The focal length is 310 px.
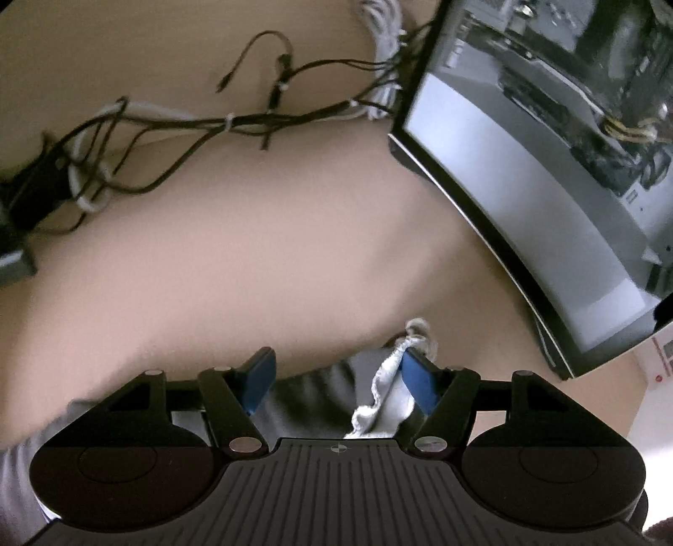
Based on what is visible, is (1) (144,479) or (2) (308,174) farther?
(2) (308,174)

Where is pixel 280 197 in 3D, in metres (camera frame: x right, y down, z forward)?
(-0.052, -0.075, 0.283)

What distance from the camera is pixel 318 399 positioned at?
187 millimetres

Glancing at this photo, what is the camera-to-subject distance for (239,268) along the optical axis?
0.23 metres

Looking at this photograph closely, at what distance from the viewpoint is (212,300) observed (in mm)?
215

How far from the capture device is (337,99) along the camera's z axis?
1.106ft

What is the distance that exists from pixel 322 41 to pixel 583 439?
37.5 cm

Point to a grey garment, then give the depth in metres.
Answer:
[311,395], 0.187 metres

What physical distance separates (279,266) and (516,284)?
0.22 metres

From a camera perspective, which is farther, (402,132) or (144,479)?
(402,132)

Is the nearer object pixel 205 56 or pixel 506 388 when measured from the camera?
pixel 506 388

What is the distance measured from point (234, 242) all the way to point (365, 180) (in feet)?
0.51

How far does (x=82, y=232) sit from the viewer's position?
215mm

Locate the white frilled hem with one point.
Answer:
[379, 390]

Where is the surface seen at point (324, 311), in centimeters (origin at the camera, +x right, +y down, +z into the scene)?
(-0.9, 2.4, 23.1)

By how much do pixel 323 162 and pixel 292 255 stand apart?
0.13m

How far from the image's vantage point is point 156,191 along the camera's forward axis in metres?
0.26

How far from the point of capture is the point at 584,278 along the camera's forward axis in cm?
20.3

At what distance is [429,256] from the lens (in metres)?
0.28
